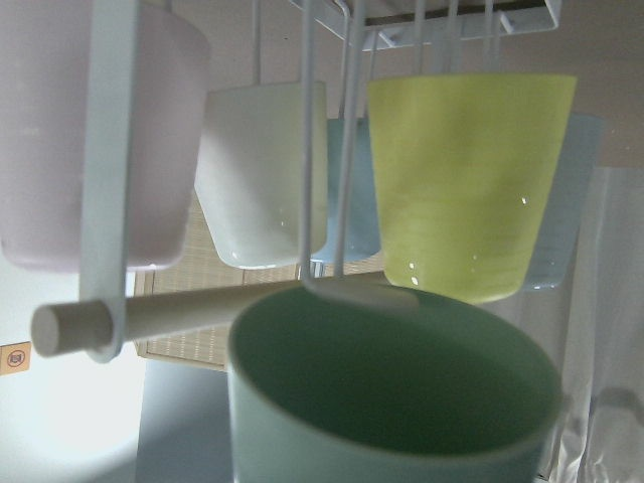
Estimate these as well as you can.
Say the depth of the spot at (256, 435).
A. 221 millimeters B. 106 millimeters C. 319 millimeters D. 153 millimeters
B
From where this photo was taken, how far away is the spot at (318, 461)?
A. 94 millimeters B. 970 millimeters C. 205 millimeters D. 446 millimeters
A
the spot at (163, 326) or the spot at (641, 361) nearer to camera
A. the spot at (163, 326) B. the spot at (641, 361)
A
